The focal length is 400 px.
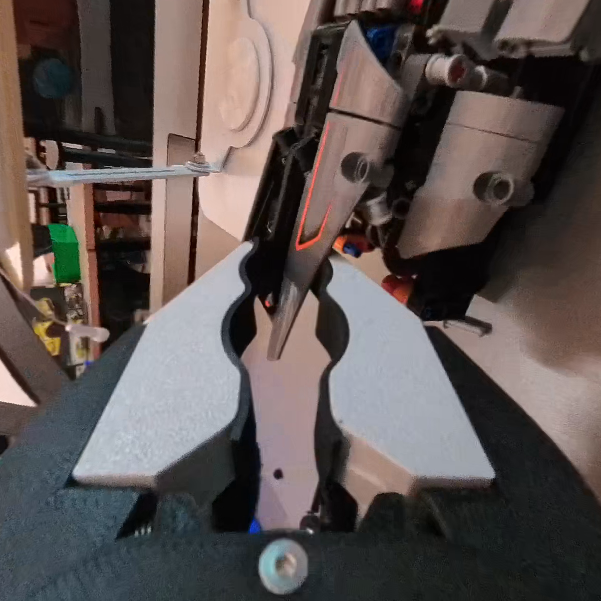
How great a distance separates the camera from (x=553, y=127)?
0.10 meters

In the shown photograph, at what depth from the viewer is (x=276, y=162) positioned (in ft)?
0.45

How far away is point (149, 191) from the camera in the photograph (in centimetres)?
283.0

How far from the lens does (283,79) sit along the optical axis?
0.25m

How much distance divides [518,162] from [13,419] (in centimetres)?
42.7

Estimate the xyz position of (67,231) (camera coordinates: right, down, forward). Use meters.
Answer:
(-1.097, -0.330, 1.836)

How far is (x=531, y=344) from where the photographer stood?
14.9cm

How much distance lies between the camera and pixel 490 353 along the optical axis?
16.2 cm

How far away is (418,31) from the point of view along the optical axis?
0.356ft

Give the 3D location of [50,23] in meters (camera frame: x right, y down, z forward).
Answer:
(-0.617, -0.685, 0.941)

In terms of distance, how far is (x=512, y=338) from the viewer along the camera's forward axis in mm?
154

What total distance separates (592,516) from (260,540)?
4.8cm

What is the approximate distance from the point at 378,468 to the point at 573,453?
0.367ft

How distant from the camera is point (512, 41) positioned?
3.16 inches

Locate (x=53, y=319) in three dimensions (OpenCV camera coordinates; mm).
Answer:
(-1082, 76, 1718)

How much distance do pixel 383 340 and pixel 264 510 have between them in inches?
12.03
